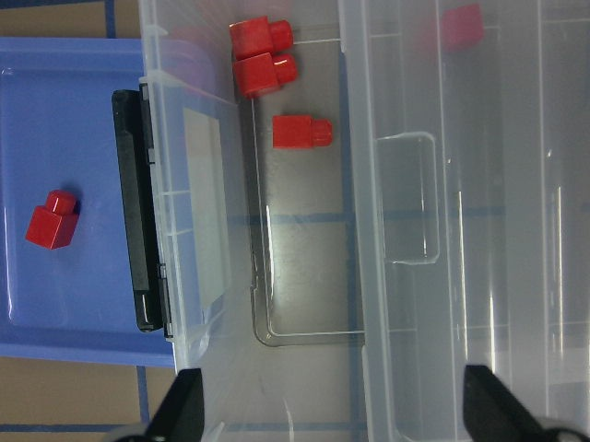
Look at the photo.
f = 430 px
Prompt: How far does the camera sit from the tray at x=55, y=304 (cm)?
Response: 47.9 cm

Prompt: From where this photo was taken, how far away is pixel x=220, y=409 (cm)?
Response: 36.2 cm

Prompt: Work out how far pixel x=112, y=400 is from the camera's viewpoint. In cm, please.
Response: 48.9 cm

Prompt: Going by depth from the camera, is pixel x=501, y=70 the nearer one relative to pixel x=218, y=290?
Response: No

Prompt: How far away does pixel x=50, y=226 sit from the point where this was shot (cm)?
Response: 43.9 cm

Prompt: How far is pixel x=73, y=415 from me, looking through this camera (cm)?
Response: 49.4 cm

